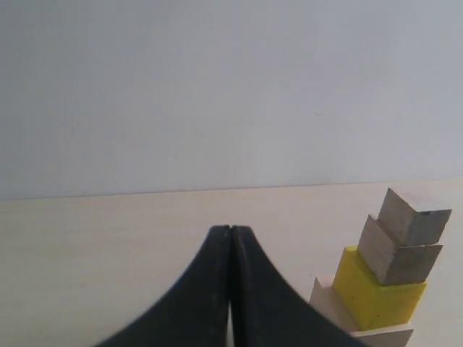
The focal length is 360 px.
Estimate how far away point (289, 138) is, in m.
0.705
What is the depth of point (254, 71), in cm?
62.2
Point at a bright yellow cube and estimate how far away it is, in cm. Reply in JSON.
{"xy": [377, 306], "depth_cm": 35.6}
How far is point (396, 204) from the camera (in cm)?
33.0
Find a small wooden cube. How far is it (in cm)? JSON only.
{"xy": [415, 217], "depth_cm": 31.0}
